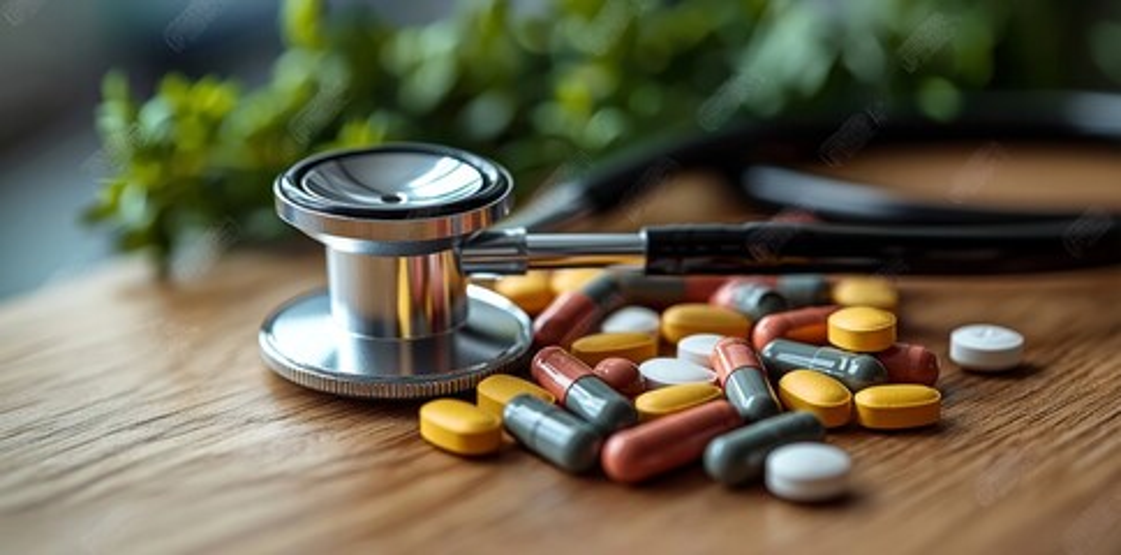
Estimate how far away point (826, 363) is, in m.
0.274
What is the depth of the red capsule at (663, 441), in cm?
24.7
